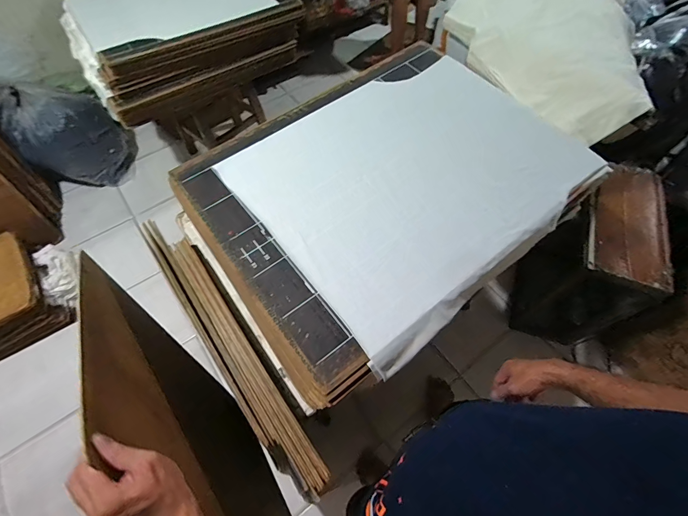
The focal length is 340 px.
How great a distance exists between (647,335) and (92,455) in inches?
65.78

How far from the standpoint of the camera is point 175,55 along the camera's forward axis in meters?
1.292

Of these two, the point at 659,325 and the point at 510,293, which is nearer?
the point at 659,325

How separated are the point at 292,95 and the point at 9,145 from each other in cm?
154.0

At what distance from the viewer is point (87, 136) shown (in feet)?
5.482

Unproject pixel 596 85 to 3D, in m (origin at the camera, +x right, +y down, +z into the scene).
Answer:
(0.667, -0.456, 0.907)

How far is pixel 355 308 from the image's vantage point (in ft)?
1.997

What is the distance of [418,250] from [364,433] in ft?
3.064

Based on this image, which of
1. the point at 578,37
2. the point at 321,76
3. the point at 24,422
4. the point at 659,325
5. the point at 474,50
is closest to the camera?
the point at 578,37

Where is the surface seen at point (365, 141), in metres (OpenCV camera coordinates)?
(0.050, -0.274, 0.804)

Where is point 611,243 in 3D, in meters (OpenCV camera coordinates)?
(0.871, -0.046, 1.120)

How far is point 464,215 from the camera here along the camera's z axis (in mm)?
707

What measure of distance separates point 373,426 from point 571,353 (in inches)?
36.55

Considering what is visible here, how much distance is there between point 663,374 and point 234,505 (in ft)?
4.964

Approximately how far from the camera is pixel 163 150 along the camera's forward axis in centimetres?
206.1

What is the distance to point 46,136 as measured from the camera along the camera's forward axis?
1582 millimetres

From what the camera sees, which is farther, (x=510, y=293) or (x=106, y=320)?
(x=510, y=293)

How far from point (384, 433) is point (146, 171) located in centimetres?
189.4

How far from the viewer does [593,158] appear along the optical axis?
2.509ft

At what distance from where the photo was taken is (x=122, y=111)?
1.324 m

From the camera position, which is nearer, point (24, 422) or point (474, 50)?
point (474, 50)

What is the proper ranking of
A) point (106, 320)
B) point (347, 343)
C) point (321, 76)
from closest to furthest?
point (347, 343)
point (106, 320)
point (321, 76)

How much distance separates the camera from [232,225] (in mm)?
691
